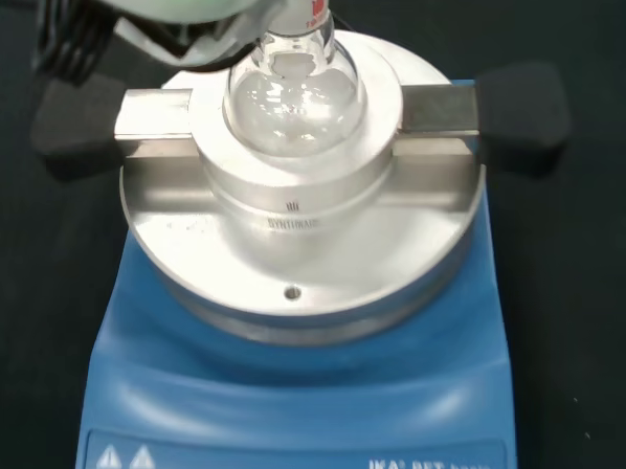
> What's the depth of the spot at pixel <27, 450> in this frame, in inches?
Approximately 11.9 in.
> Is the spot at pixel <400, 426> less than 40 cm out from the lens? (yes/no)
Yes.
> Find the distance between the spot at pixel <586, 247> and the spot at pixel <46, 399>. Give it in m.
I get 0.292 m.
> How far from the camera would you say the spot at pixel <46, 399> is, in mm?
Somewhere near 316 mm.
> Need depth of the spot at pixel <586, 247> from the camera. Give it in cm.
That's 35.2 cm.
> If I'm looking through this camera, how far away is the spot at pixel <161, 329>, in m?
The spot at pixel <161, 329> sits about 0.303 m away.
